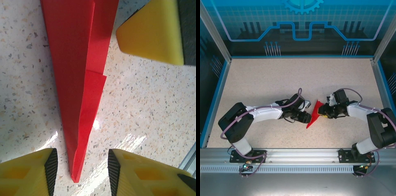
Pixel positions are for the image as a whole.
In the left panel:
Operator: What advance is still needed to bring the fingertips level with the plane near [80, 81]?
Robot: 0.025 m
